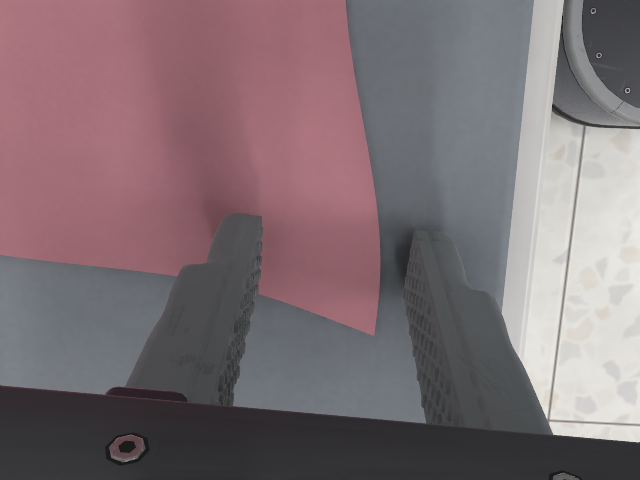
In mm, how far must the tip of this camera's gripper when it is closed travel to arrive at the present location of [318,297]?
13

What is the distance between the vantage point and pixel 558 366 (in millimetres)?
1044

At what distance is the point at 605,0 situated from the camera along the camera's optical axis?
0.69 m

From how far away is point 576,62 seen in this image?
708 mm

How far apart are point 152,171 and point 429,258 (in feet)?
0.25

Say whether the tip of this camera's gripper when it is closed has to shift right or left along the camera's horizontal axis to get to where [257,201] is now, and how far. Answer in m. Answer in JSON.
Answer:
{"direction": "left", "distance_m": 0.021}

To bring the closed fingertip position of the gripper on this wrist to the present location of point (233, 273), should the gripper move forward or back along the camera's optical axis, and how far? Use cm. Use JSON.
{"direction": "back", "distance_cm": 3.3}

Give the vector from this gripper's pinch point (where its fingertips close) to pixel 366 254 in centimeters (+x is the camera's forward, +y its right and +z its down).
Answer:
(0.2, 0.9, 0.0)

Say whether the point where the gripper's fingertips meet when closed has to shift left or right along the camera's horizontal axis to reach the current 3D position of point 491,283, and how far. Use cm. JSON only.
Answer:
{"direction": "right", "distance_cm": 4.3}

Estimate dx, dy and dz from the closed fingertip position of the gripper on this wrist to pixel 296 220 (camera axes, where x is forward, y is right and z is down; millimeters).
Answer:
(1, -10, -9)

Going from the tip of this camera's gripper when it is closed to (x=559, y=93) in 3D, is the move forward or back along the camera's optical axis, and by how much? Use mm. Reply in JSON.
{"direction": "forward", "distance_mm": 650}

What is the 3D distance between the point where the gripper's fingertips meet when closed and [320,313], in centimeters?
1.8

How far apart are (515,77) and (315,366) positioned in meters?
0.10

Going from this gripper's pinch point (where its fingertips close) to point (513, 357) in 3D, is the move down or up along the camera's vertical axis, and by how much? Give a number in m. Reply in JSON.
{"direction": "down", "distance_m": 0.018}

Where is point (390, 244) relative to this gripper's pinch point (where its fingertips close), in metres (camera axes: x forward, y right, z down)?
(0.003, 0.015, -0.003)

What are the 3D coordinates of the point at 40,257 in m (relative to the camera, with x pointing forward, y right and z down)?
(0.168, -0.077, 0.005)

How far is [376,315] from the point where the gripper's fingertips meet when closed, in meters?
0.02

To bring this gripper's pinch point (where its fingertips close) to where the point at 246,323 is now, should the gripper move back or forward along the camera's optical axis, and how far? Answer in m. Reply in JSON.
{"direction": "back", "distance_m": 0.024}

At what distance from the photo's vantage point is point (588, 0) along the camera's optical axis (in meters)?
0.69

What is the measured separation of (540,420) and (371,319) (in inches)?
2.95
